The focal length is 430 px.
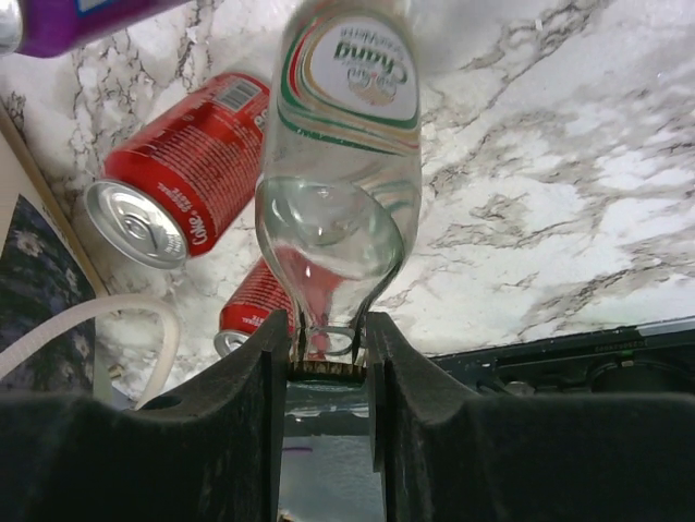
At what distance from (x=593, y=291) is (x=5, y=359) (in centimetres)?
37.3

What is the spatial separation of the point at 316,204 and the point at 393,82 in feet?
0.16

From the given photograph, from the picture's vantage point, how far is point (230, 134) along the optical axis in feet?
0.72

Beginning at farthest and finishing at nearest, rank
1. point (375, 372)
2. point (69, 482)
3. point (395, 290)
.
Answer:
point (395, 290), point (375, 372), point (69, 482)

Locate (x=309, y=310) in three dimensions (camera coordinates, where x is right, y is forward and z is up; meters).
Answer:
(-0.012, 0.132, -0.015)

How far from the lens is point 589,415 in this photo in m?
0.03

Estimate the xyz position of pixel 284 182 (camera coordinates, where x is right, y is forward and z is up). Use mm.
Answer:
(-19, 134, 24)

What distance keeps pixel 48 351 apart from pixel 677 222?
1.410 ft

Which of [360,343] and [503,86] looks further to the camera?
[503,86]

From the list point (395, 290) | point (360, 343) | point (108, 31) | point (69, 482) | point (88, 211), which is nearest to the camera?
point (69, 482)

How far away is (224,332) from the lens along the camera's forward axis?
253 mm

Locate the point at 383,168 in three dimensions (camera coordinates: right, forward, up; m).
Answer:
(0.012, 0.140, 0.030)

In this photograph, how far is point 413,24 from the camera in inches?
8.19

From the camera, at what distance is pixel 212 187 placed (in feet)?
0.67

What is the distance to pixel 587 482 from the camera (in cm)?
3.1

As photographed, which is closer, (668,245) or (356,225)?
(356,225)

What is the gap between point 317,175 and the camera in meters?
0.13

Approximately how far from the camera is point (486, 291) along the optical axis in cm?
31.3

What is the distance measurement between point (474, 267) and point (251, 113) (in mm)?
178

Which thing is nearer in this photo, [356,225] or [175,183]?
[356,225]

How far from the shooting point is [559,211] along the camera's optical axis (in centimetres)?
24.9

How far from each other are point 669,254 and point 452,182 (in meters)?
0.13

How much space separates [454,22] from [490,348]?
25.0 cm
